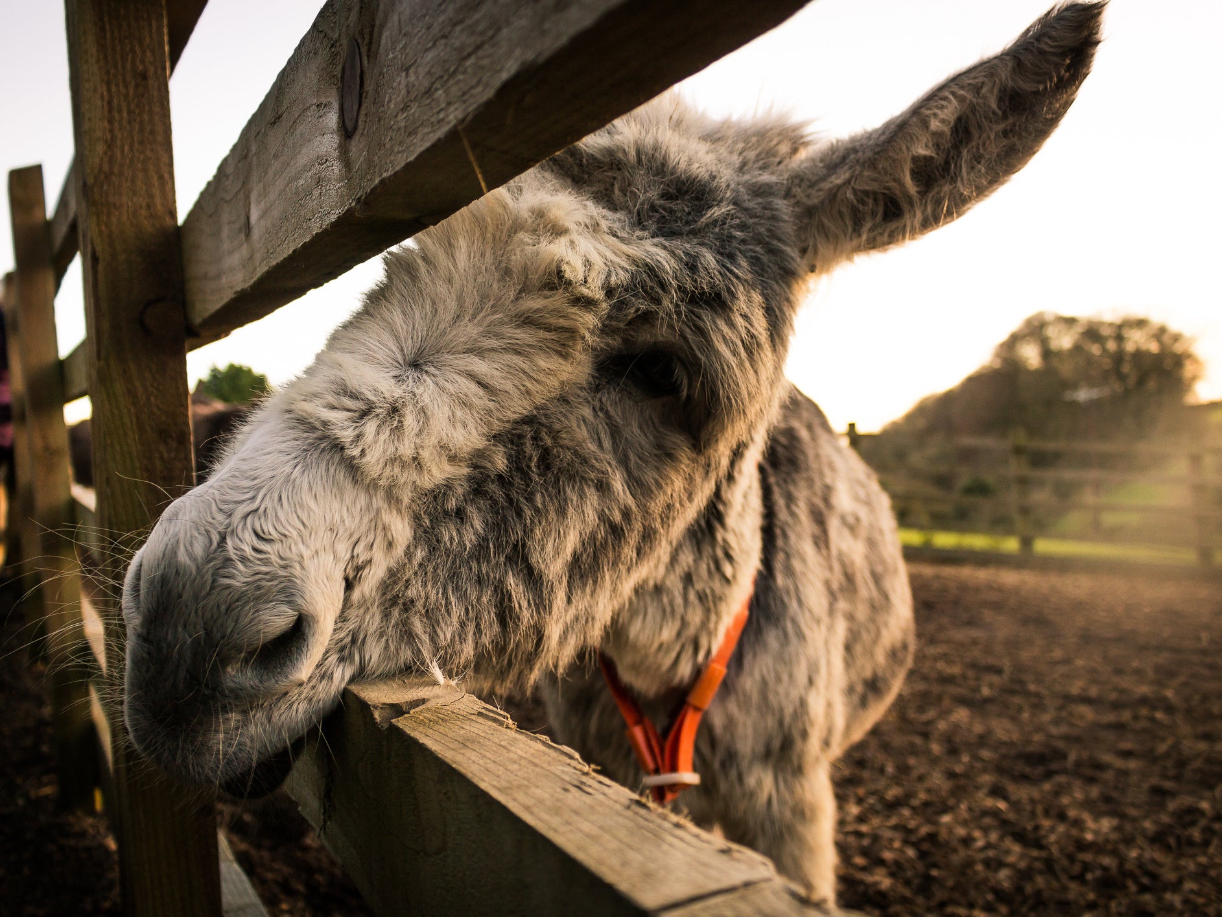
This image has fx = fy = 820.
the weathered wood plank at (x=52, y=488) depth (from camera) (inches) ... 55
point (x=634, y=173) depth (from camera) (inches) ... 31
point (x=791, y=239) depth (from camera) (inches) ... 32
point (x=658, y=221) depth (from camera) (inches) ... 30
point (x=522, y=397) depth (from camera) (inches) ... 27
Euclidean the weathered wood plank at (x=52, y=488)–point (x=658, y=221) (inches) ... 48
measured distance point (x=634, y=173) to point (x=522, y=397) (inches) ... 10
